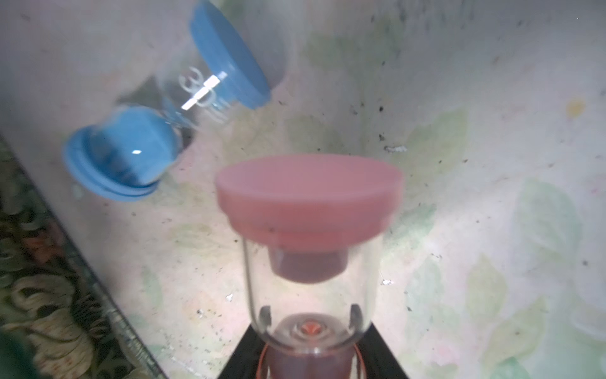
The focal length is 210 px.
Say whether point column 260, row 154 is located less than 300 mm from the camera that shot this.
yes
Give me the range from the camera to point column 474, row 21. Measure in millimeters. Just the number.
97
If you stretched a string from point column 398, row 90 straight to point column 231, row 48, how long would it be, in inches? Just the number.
3.2
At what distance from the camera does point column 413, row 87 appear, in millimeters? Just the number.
107
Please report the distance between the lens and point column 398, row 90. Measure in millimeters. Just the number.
109
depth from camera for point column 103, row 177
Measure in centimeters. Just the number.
11.0
